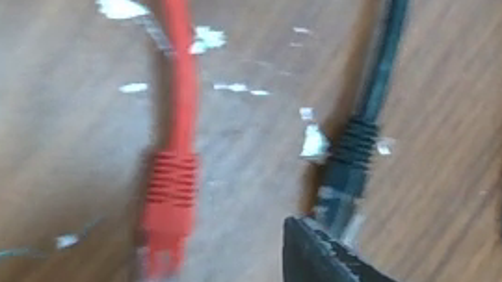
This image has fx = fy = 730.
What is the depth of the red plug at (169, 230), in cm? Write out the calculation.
True size ≈ 1.3 cm
Edge pixels: (142, 226), (188, 234)
Size in pixels = √((188 - 142)² + (234 - 226)²) = 47 px
Distance from the camera = focal length · true size / size in pixels = 730 · 1.3 / 47 = 20.2 cm
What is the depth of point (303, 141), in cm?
21.5
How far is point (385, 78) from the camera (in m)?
0.215
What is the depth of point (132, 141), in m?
0.200
